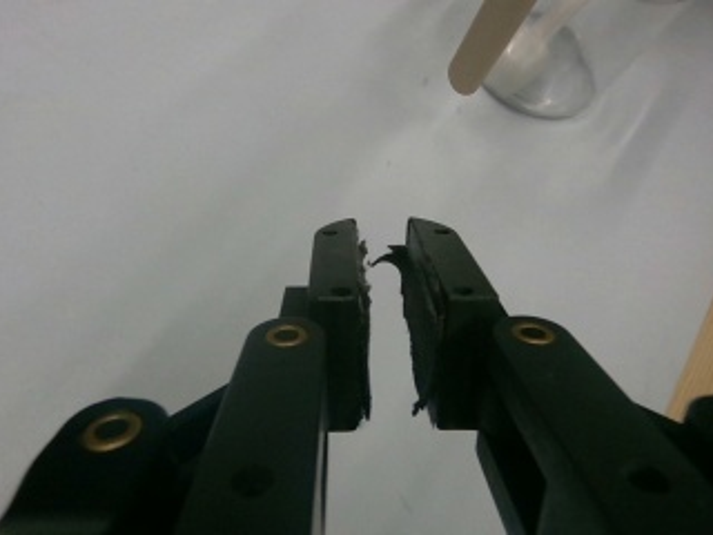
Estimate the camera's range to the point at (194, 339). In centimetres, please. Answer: 18.2 centimetres
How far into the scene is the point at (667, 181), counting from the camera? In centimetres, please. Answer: 25.5 centimetres
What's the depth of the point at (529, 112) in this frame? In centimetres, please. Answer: 25.2 centimetres
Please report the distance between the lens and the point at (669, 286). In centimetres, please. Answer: 23.2 centimetres
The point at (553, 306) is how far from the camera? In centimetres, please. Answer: 21.6 centimetres
